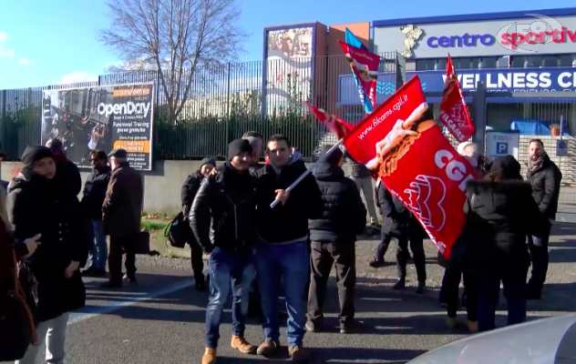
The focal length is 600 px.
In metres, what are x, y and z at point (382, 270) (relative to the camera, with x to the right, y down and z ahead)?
(1.37, 1.29, 8.68)

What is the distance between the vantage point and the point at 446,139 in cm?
510

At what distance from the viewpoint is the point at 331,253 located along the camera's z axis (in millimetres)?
5910

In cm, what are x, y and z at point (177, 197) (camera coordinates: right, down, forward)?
(-263, 36, 1423)

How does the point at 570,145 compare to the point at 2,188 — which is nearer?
the point at 2,188

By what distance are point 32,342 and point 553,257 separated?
326 inches

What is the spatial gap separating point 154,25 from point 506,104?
19.4 metres

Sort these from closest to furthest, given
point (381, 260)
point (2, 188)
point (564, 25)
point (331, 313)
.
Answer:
point (2, 188), point (331, 313), point (381, 260), point (564, 25)

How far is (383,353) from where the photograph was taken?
5.46 meters

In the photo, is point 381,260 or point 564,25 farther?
point 564,25

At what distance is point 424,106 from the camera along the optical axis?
16.6 ft

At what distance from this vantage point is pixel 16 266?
355 centimetres

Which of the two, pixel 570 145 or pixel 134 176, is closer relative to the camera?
pixel 134 176

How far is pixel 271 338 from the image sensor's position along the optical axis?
5348 millimetres

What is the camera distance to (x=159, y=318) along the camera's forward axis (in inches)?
257

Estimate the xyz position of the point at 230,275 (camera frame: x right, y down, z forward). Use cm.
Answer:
(-49, 80, 512)

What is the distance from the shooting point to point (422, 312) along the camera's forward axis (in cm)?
680

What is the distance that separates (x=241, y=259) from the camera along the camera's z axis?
202 inches

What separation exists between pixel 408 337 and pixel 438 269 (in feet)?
9.67

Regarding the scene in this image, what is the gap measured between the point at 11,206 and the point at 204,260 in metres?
5.51

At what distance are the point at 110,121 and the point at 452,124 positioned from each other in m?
9.61

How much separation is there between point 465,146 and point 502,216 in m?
1.63

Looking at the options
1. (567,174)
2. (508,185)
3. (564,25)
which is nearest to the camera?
(508,185)
